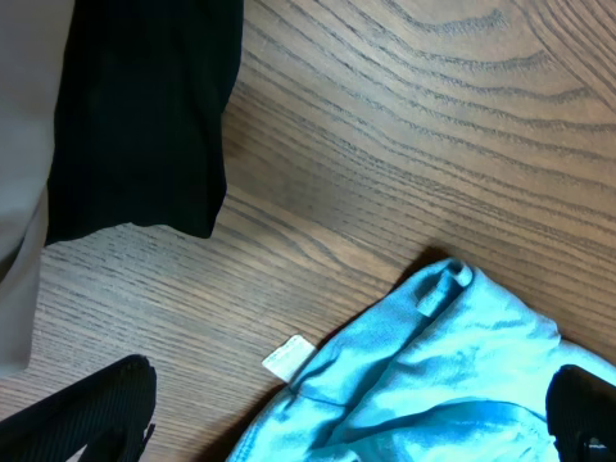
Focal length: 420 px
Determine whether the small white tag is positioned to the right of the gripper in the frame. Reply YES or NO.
NO
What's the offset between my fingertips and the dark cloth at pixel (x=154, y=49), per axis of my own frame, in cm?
left by 4.9 cm / up by 6.8 cm / forward by 4.1 cm
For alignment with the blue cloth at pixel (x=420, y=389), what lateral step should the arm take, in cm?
right by 3.5 cm
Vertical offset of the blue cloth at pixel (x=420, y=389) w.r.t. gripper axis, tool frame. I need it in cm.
down by 9.6 cm
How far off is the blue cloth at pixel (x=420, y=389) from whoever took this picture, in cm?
21.6 cm
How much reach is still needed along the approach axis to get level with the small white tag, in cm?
10.2 cm
